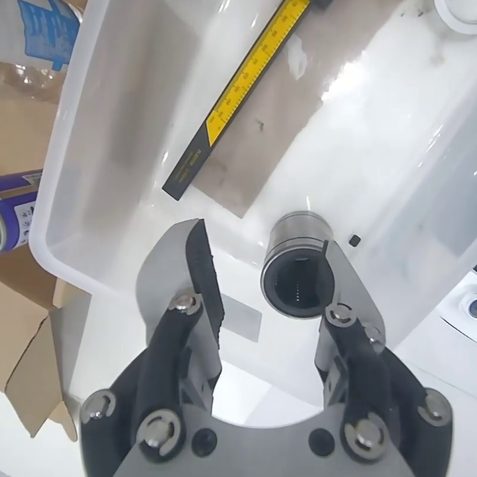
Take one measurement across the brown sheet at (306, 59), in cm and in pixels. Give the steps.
True span: about 3.9 cm
Edge pixels: (286, 43), (333, 79)
Span in pixels = sqrt((333 - 286)^2 + (79 - 43)^2) = 59 px
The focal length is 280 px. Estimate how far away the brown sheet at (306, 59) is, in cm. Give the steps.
Distance = focal length * true span / span in pixels = 280 * 3.9 / 59 = 18.5 cm
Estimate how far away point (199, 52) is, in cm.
18.5
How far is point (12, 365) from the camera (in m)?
0.29
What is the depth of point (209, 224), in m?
0.23
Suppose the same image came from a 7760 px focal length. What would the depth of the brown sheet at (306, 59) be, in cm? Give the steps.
Distance = focal length * true span / span in pixels = 7760 * 3.9 / 59 = 512.9 cm
